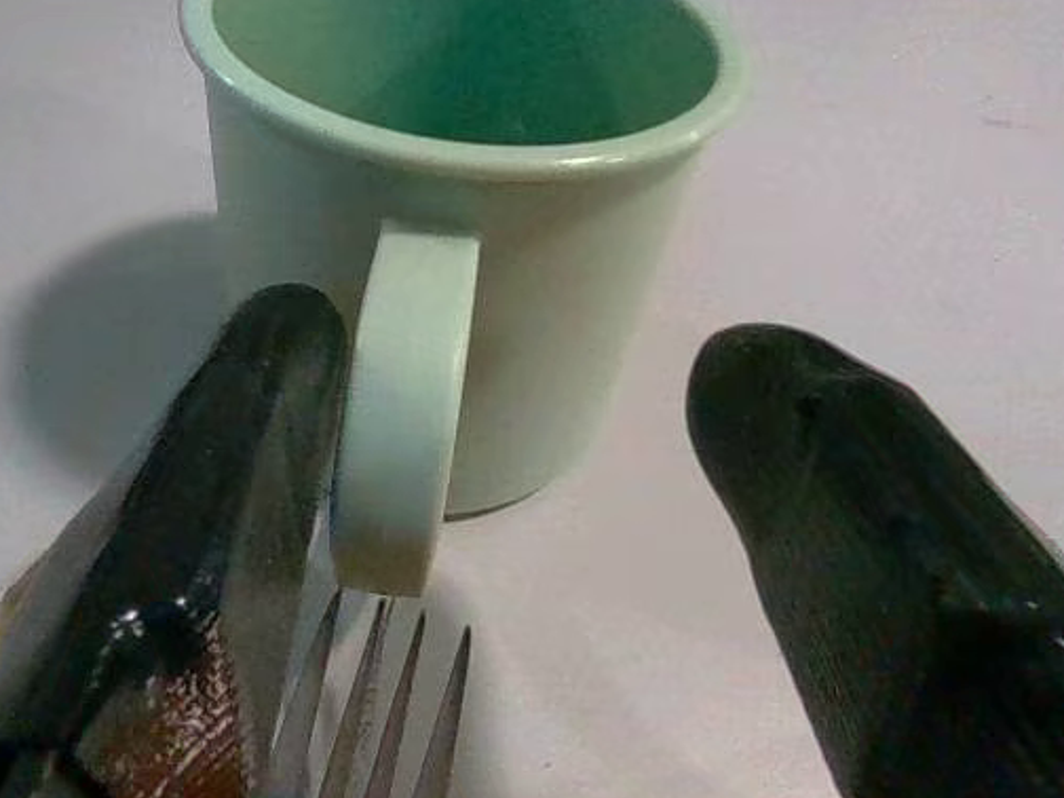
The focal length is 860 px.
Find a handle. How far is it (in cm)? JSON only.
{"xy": [404, 391], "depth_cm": 9.4}
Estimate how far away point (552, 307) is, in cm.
12.6
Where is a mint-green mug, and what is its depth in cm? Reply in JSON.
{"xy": [465, 108], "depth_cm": 19.0}
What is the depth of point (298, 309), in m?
0.09
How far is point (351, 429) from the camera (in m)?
0.09
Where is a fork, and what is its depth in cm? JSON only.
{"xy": [288, 763], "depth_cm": 11.7}
